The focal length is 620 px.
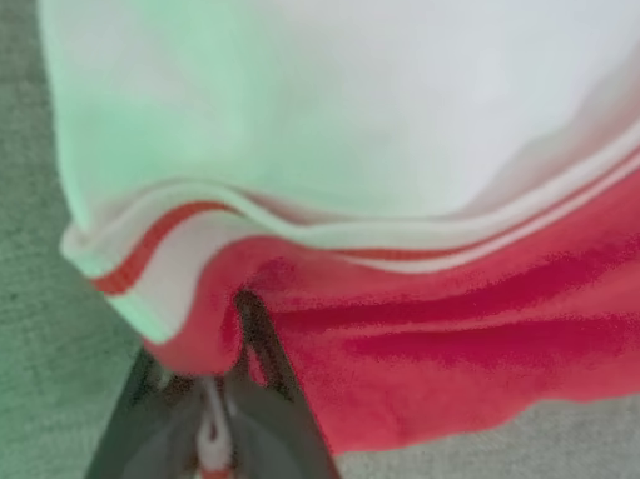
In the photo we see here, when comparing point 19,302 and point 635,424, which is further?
point 635,424

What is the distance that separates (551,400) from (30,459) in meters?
0.102

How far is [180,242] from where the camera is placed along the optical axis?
87 millimetres

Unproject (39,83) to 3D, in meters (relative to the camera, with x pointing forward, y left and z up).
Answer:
(0.078, 0.038, 0.021)

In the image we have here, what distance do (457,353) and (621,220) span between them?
36 millimetres

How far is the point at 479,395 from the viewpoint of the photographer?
122mm

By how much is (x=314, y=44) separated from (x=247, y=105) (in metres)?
0.012

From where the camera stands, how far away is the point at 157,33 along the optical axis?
0.076 metres

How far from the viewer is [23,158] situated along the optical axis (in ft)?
0.266

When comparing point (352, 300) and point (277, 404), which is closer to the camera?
point (277, 404)

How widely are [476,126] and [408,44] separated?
1.8 cm

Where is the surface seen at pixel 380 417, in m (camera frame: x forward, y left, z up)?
(0.117, -0.010, -0.032)

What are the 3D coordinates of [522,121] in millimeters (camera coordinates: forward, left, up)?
(100, -31, 19)

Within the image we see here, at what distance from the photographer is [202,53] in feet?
0.259

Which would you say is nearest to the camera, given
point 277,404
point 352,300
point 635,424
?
point 277,404

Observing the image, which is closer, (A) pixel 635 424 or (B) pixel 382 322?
(B) pixel 382 322

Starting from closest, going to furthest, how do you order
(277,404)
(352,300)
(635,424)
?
1. (277,404)
2. (352,300)
3. (635,424)

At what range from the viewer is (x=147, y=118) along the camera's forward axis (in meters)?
0.080

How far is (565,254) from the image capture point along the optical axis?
4.50 inches

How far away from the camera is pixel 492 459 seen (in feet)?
0.462

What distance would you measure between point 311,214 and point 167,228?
0.022m

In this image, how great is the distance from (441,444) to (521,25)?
0.083 metres

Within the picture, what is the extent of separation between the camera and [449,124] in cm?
9.5
